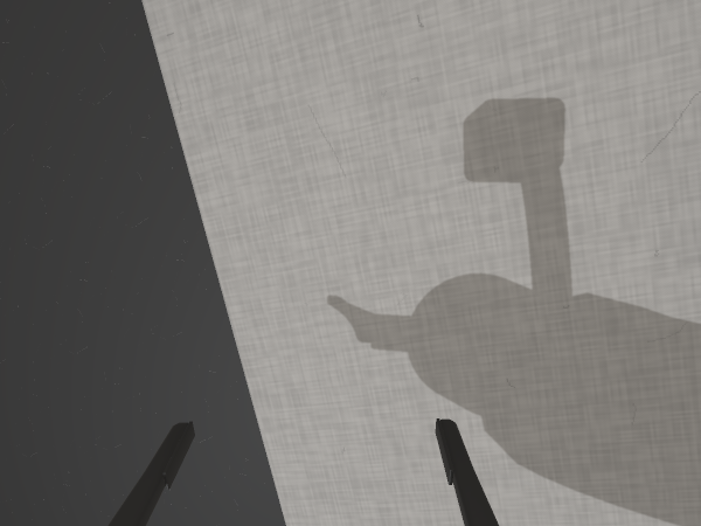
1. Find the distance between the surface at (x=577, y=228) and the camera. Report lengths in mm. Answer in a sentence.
In camera coordinates, the surface at (x=577, y=228) has a depth of 171 millimetres.
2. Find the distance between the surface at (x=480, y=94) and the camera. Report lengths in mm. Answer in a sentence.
In camera coordinates, the surface at (x=480, y=94) has a depth of 169 millimetres.
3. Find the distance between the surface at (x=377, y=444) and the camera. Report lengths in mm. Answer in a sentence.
In camera coordinates, the surface at (x=377, y=444) has a depth of 212 millimetres.
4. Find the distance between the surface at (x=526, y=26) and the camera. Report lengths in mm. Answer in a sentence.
In camera coordinates, the surface at (x=526, y=26) has a depth of 160 millimetres.
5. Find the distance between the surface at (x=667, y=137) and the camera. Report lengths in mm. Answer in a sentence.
In camera coordinates, the surface at (x=667, y=137) has a depth of 158 millimetres.
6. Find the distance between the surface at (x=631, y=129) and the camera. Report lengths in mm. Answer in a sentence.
In camera coordinates, the surface at (x=631, y=129) has a depth of 160 millimetres.
